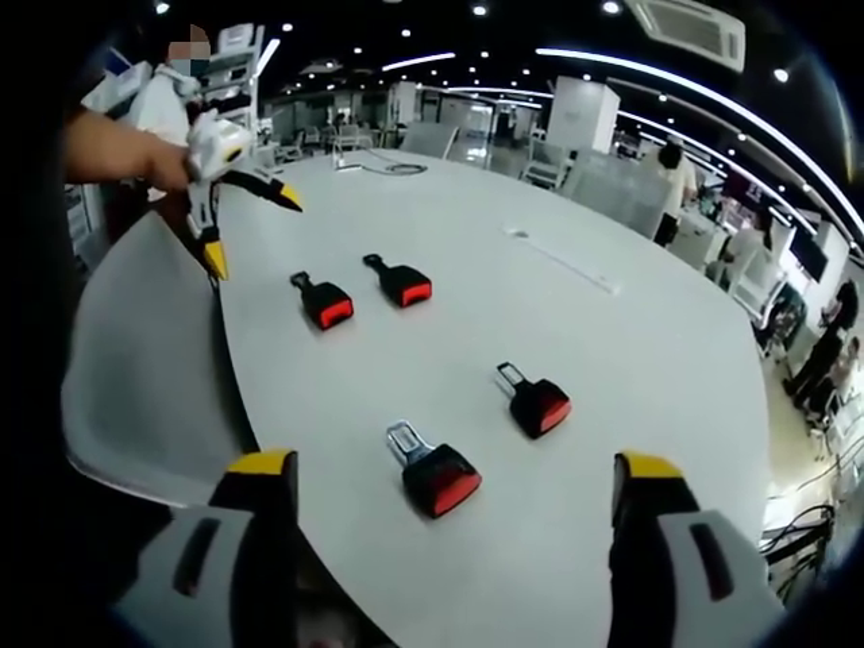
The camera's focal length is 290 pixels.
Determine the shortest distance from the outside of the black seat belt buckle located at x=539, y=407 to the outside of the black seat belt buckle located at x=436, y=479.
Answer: approximately 6.8 centimetres
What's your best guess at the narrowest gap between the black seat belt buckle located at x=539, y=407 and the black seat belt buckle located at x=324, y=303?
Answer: approximately 18.4 centimetres
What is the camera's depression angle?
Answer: approximately 41°
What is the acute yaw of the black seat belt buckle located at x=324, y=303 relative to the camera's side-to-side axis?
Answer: approximately 43°
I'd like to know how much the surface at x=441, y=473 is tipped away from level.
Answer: approximately 3°
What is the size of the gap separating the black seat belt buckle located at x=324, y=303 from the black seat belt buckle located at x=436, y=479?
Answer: approximately 14.7 centimetres
